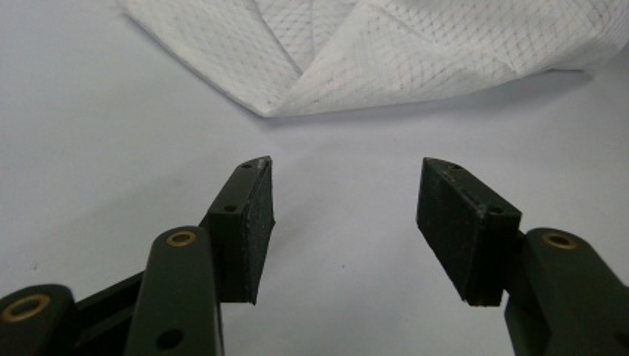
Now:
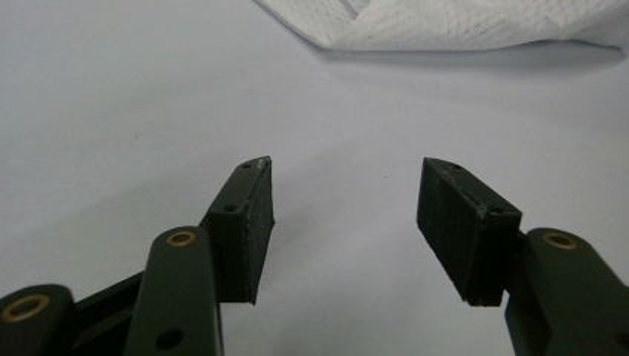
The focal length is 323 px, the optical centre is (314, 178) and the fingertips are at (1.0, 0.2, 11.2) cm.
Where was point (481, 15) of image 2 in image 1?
[436, 66]
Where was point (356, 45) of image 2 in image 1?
[301, 110]
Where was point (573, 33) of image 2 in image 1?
[533, 72]
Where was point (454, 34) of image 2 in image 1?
[408, 90]
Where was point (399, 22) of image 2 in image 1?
[347, 82]
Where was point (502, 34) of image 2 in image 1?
[459, 85]
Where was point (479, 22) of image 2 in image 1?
[435, 75]
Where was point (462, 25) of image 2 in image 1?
[415, 80]
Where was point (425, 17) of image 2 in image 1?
[375, 73]
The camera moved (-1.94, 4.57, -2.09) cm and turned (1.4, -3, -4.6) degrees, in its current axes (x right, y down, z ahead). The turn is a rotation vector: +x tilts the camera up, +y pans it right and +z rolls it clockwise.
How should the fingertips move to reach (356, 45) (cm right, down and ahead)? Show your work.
In image 1: (301, 110)
Lens distortion: small
With the camera's turn undone = (301, 110) rotated by (-1.4, 3, 4.6) degrees = (323, 118)
Shift in y = 118 - 45 = 73 px
Pixels from centre = 118 - 178 = -60 px
Depth = (focal length * move down - pixels from centre * move ahead) / shift = (323 * 4.57 - (-60) * (-2.09)) / 73 = (1476.11 - 125.4) / 73 = 1350.71 / 73 = 18.5 cm
Right of the camera = (x - centre x) * depth / focal length = (356 - 314) * 18.5 / 323 = 2.4 cm
Down from the camera = (y - centre y) * depth / focal length = (45 - 178) * 18.5 / 323 = -7.6 cm
Offset = (right, down, depth) - fingertips = (2.4, -7.6, 18.5) - (1.0, 0.2, 11.2) = (1.4, -7.8, 7.3) cm
Between the fingers? no
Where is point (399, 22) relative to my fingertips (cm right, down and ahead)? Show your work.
In image 1: (347, 82)
Lens distortion: small
With the camera's turn undone = (347, 82) rotated by (-1.4, 3, 4.6) degrees = (371, 93)
Shift in y = 93 - 22 = 71 px
Pixels from centre = 93 - 178 = -85 px
Depth = (focal length * move down - pixels from centre * move ahead) / shift = (323 * 4.57 - (-85) * (-2.09)) / 71 = (1476.11 - 177.65) / 71 = 1298.46 / 71 = 18.3 cm
Right of the camera = (x - centre x) * depth / focal length = (399 - 314) * 18.3 / 323 = 4.8 cm
Down from the camera = (y - centre y) * depth / focal length = (22 - 178) * 18.3 / 323 = -8.8 cm
Offset = (right, down, depth) - fingertips = (4.8, -8.8, 18.3) - (1.0, 0.2, 11.2) = (3.8, -9.0, 7.1) cm
Between the fingers? no
